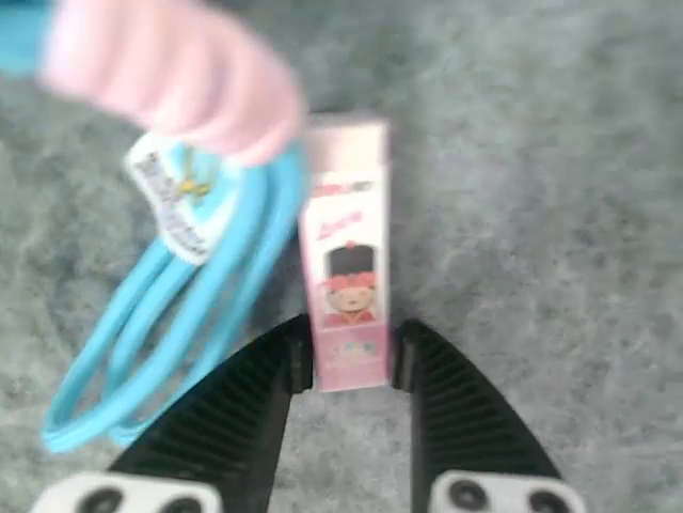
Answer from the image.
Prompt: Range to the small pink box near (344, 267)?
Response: approximately 10.5 cm

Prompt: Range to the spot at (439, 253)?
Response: approximately 11.3 cm

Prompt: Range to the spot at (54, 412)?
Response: approximately 11.9 cm

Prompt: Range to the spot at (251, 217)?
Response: approximately 9.2 cm

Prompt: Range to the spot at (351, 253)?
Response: approximately 10.4 cm

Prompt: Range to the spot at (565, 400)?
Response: approximately 13.1 cm

